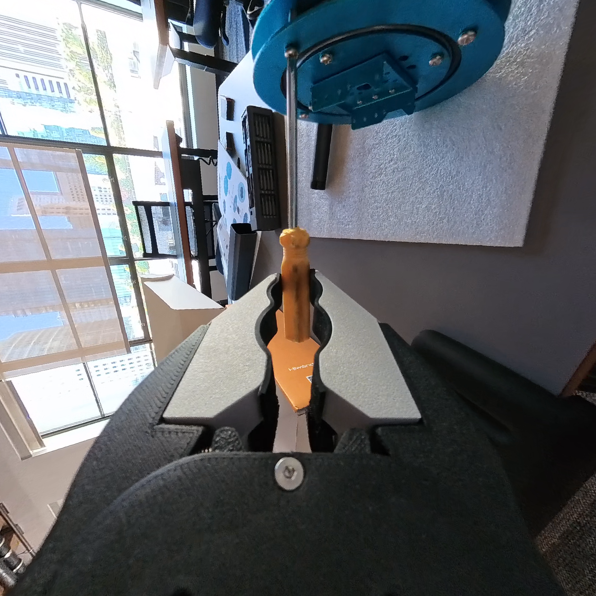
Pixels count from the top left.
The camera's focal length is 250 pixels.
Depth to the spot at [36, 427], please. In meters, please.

3.35

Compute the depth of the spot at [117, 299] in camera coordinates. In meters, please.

3.25

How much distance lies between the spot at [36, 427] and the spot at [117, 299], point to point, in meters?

2.07

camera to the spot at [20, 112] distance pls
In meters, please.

2.33

